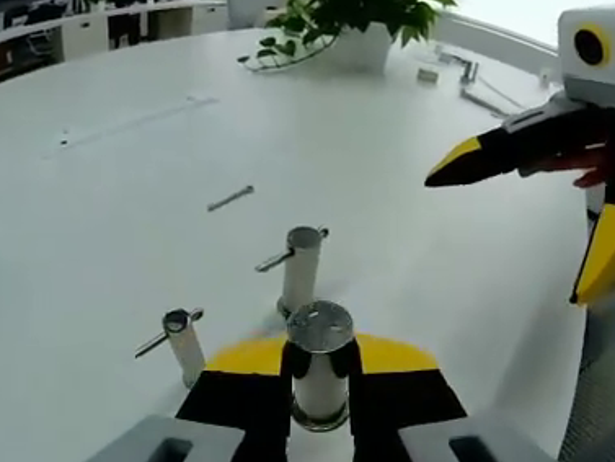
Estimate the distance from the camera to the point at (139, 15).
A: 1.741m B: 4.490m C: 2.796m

C

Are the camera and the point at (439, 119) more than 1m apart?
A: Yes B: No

B

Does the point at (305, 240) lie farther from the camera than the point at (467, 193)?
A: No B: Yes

A

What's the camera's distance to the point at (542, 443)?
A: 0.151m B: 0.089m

A

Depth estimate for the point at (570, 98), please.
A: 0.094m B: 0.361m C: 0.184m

C

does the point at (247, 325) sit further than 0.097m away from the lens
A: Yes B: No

A

